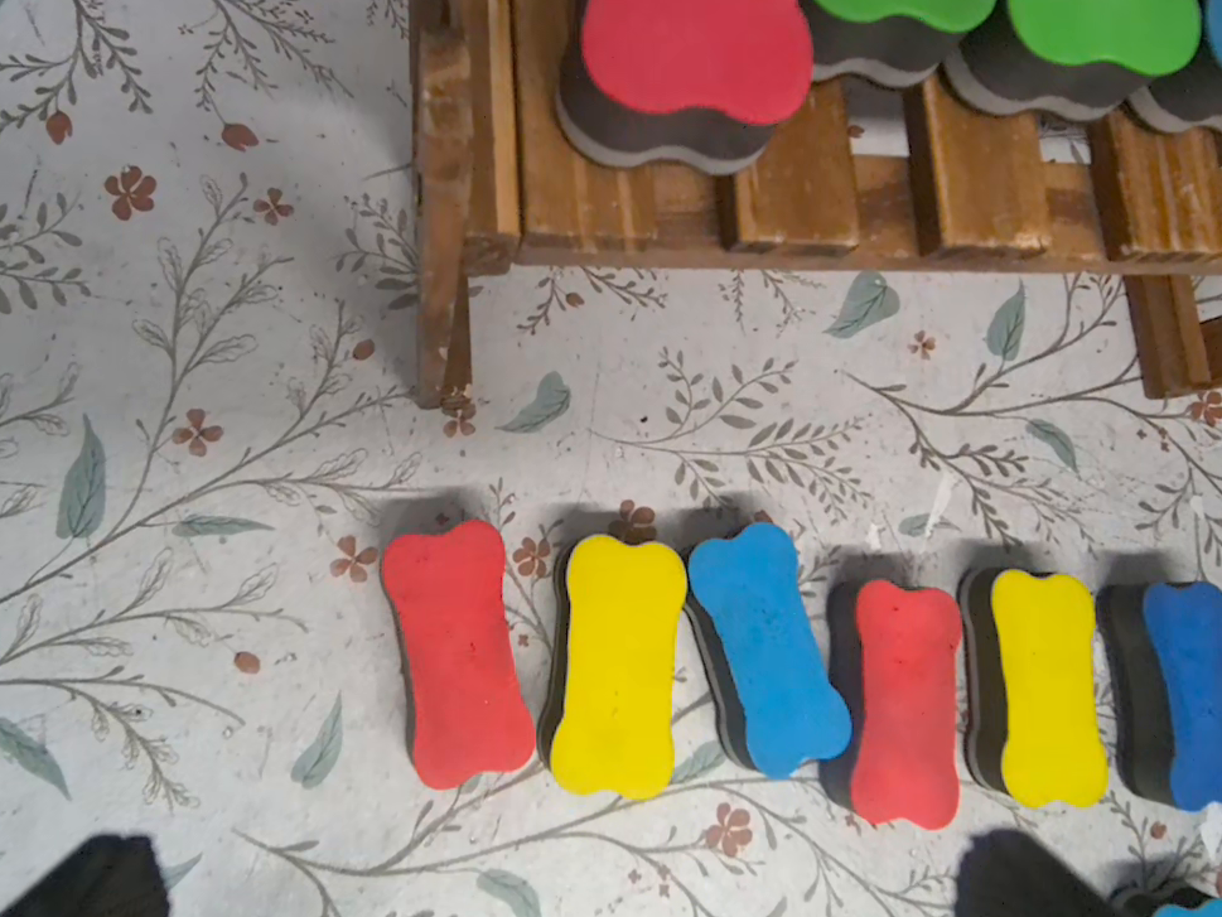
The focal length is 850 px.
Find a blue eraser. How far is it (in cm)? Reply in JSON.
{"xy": [786, 714], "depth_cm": 26.6}
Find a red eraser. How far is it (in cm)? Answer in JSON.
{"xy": [474, 729], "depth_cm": 24.8}
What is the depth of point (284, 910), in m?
0.25
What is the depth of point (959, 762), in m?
0.29
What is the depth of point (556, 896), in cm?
26.2
